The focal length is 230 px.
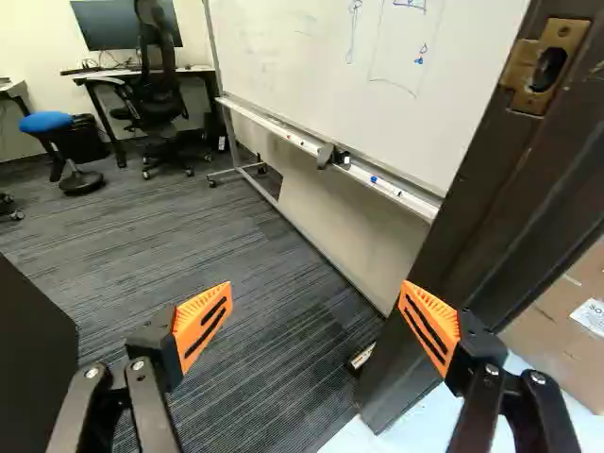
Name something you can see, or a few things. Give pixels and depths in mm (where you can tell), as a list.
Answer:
- blue stool [48, 122]
- brass strike plate [547, 67]: 178 mm
- dark panel [33, 353]
- office chair [156, 86]: 1721 mm

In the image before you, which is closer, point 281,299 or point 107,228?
point 281,299

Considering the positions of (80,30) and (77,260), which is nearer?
(77,260)

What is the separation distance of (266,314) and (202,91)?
9.297 feet

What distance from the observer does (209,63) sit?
8.371 feet

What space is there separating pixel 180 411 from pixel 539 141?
1138 millimetres

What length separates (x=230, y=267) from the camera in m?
1.302

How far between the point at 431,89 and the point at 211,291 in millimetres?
638

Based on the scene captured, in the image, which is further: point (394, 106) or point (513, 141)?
point (394, 106)

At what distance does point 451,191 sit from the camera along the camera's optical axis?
285 millimetres

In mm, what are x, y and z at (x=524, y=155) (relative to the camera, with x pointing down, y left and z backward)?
(-77, -204, -209)

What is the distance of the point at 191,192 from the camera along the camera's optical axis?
1911mm

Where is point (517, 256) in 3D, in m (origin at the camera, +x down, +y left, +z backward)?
(0.022, -0.229, -0.243)

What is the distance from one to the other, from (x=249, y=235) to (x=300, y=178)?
0.512 metres

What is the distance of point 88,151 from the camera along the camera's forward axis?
2.256 metres

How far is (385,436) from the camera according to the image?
2.427 ft

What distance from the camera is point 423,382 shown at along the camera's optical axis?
45.6 cm

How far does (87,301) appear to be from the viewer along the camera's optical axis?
110.1 centimetres
